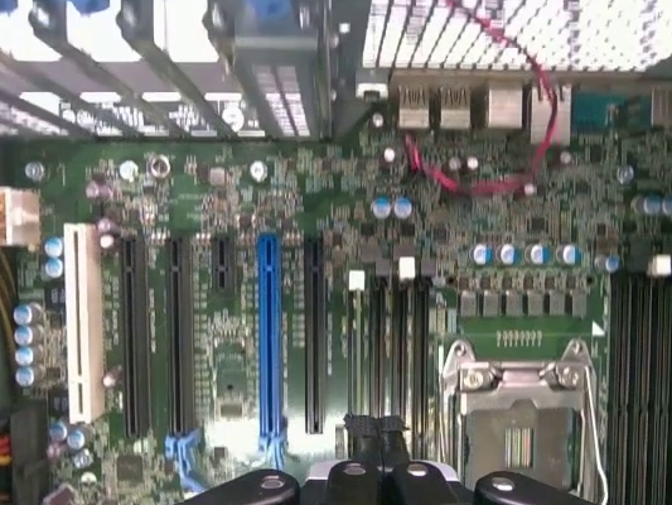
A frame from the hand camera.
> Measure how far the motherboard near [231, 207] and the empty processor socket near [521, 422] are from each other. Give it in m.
0.17 m.
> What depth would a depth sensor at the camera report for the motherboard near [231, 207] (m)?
0.23 m.
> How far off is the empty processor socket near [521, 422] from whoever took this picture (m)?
0.23 m.
